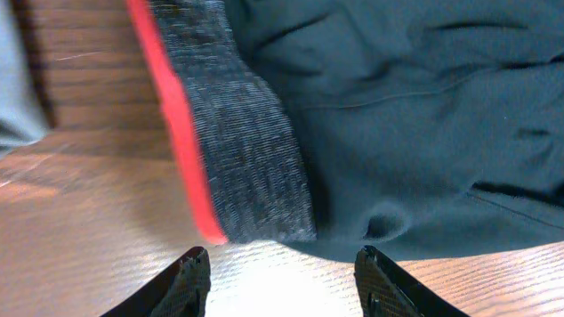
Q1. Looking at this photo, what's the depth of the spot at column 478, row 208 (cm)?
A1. Approx. 20.8 cm

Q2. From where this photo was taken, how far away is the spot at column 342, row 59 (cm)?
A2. Approx. 18.9 cm

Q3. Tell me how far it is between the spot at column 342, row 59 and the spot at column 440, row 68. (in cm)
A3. Approx. 7.8 cm

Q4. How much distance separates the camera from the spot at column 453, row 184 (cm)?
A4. Approx. 20.3 cm

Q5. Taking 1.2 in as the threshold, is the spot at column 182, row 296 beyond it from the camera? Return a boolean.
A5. True

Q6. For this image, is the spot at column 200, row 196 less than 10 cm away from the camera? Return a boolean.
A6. False

